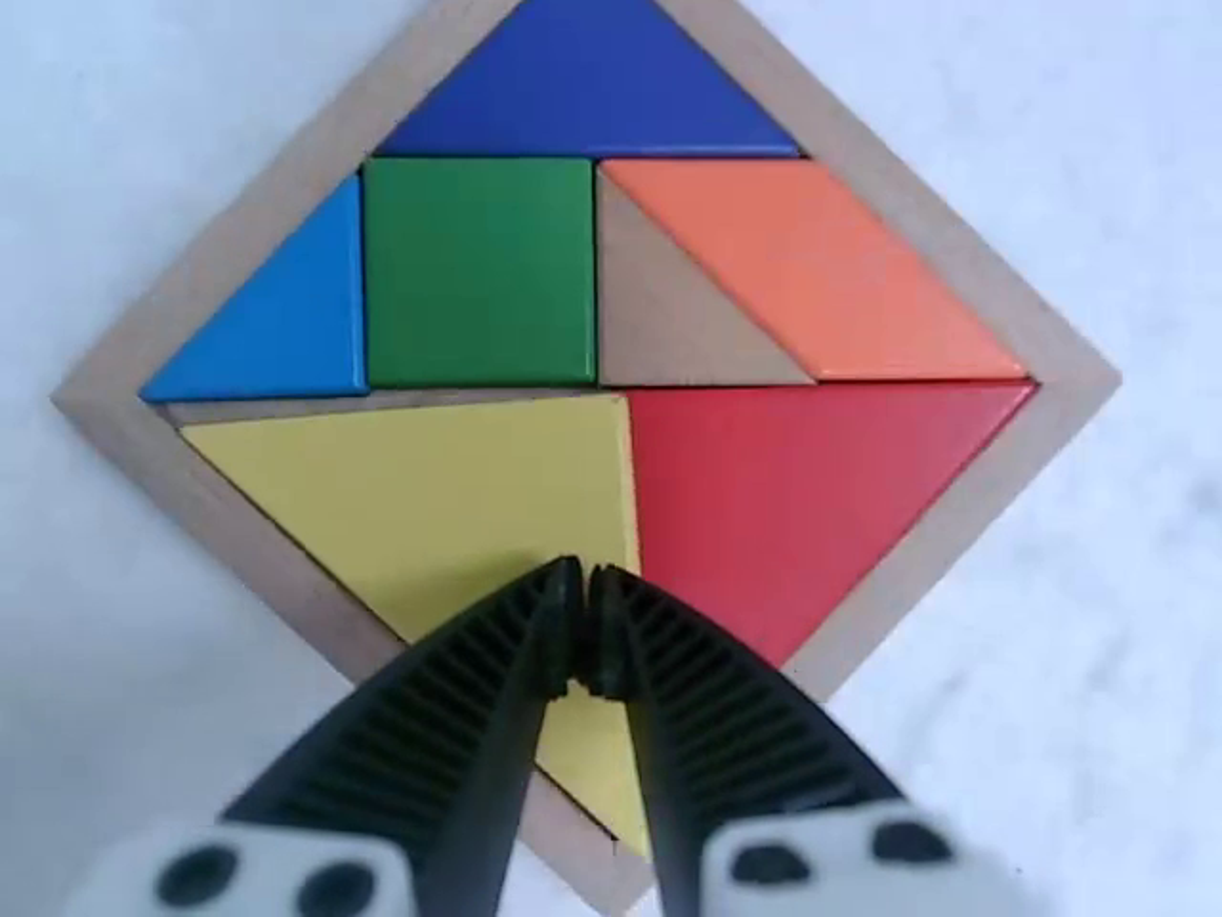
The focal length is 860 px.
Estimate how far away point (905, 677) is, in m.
0.140
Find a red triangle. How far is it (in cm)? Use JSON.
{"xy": [802, 497], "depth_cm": 13.8}
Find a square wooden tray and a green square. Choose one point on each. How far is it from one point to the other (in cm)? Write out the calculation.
Square wooden tray: at (946, 526), depth: about 14.0 cm
Green square: at (480, 268), depth: about 13.5 cm
Offset across the image: about 8.5 cm
Depth offset = 14.0 - 13.5 = 0.5 cm
Distance = sqrt(offset across the image^2 + depth offset^2) = sqrt(8.5^2 + 0.5^2) = 8.5 cm
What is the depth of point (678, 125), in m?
0.137
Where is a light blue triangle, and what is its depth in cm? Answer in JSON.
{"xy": [287, 327], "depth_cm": 13.3}
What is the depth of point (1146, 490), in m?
0.141
